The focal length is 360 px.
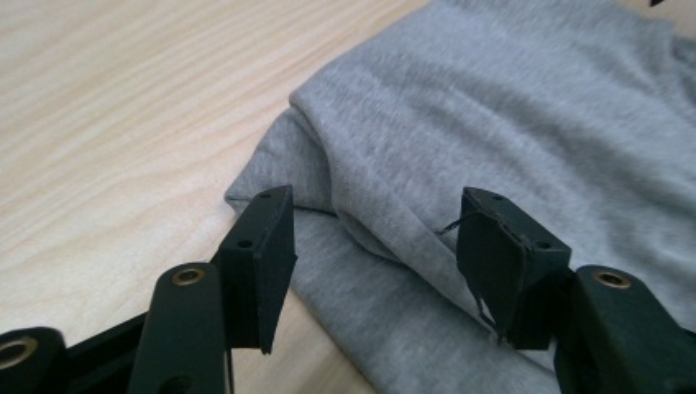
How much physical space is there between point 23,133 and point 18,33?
6.4 centimetres

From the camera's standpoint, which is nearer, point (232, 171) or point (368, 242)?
point (368, 242)

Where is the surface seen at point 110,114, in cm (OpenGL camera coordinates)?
(-10.5, 3.7, -15.7)

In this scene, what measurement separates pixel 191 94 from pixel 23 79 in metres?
0.07

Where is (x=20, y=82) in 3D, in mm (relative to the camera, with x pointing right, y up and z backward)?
(-146, 51, -158)

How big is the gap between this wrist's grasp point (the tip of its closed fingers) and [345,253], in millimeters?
26

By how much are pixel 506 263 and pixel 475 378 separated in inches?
2.95

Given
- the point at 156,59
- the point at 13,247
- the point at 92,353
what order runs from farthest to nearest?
the point at 156,59
the point at 13,247
the point at 92,353

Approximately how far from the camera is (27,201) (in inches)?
5.21

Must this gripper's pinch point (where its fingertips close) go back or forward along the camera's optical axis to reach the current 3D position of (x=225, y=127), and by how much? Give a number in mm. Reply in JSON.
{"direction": "forward", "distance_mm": 49}

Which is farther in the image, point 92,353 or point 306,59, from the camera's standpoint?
point 306,59

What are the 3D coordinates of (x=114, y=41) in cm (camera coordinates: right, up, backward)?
(-11.8, 7.9, -17.9)

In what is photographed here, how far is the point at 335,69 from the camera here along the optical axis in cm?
13.3

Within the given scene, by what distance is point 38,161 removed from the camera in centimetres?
14.1

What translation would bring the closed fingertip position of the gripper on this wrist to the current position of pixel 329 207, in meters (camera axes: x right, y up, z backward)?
(-0.016, 0.004, -0.013)

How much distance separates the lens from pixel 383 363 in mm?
122

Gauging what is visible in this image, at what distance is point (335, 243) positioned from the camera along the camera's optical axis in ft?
0.43

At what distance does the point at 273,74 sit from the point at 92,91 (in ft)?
0.27

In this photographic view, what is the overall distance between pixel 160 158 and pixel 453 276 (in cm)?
12.6

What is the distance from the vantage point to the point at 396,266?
138 millimetres

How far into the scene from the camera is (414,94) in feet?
0.43

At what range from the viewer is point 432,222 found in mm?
101

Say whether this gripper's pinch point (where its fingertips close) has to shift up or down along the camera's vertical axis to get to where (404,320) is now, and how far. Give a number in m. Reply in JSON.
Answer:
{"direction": "down", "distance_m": 0.038}

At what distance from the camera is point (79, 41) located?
0.17m

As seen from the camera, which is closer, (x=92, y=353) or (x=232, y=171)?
(x=92, y=353)

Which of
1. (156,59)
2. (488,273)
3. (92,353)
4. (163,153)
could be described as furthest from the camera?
(156,59)

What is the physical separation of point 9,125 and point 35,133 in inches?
0.43
